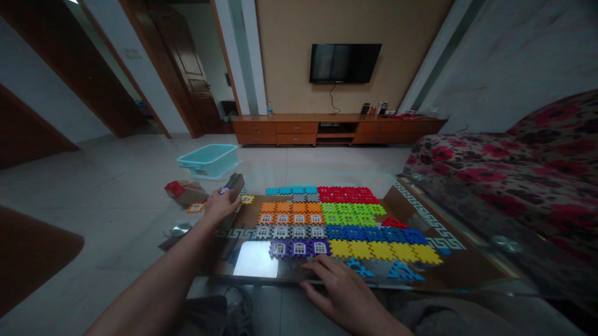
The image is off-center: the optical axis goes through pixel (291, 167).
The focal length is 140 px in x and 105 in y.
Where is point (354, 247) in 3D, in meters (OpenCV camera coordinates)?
(0.168, 0.282, 0.384)

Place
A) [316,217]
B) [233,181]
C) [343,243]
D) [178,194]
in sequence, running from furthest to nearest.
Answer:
1. [178,194]
2. [233,181]
3. [316,217]
4. [343,243]

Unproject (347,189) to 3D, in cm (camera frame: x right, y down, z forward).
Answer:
(23.7, 12.6, 61.1)

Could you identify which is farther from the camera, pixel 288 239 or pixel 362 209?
pixel 362 209

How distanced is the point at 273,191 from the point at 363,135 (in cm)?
162.5

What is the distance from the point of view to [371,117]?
217.8cm

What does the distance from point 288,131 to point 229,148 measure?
1229mm

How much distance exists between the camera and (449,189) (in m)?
0.880

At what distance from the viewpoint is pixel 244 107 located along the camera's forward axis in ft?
6.228

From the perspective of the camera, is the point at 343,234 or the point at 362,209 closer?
the point at 343,234

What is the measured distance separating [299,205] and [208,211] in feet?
0.959

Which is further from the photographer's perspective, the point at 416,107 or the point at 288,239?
the point at 416,107

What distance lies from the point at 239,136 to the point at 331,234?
1.821m

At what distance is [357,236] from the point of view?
412mm

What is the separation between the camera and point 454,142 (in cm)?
92.4

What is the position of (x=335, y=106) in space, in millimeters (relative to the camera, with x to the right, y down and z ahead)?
(606, -1086, 1959)

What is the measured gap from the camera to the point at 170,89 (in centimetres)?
184.9

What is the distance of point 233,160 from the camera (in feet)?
2.542

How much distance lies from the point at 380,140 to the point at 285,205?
69.90 inches

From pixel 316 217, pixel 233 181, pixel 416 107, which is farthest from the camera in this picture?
pixel 416 107

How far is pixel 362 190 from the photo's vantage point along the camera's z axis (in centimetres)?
59.9

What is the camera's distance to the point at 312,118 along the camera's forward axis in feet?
6.193

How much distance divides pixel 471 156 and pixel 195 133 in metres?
3.441
